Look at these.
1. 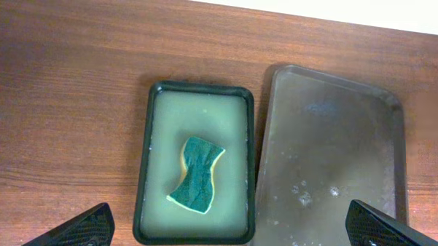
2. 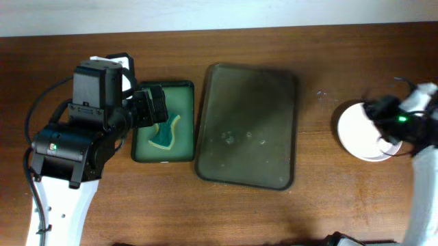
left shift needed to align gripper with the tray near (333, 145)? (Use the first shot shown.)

no

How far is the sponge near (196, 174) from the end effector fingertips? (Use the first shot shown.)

around 30.7 centimeters

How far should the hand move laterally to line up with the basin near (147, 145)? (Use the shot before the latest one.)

left by 14.2 centimeters

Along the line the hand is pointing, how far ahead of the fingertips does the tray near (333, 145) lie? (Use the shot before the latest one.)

around 35.1 centimeters

